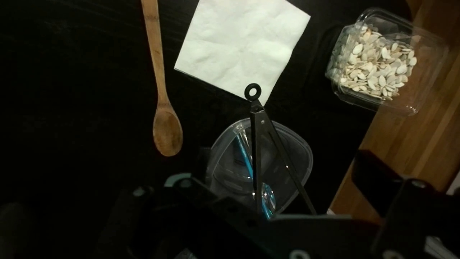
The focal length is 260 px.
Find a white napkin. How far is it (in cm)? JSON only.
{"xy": [245, 32], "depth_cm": 41.0}
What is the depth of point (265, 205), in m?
0.43
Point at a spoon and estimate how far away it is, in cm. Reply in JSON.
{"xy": [168, 137], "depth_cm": 42.9}
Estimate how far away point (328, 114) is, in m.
0.50
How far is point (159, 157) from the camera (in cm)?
44.7
